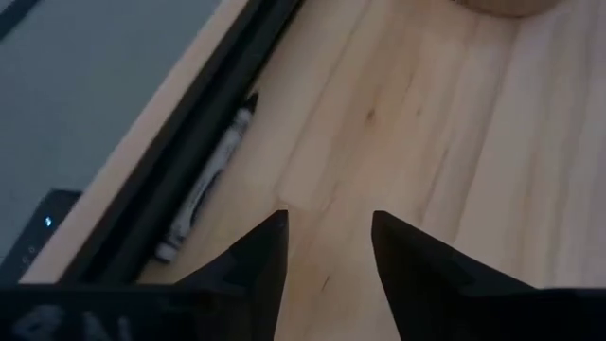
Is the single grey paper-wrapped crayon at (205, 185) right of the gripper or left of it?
Left.
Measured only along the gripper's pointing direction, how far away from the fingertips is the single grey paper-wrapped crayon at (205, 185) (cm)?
About 3.0 centimetres.
